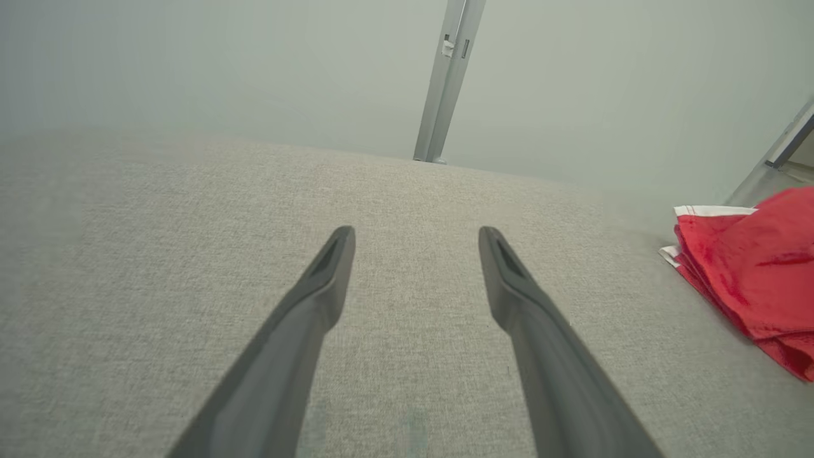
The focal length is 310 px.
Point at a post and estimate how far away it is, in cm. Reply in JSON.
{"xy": [446, 83], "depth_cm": 65.1}
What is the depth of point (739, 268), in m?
0.27
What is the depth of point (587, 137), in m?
0.75
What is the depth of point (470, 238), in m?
0.28
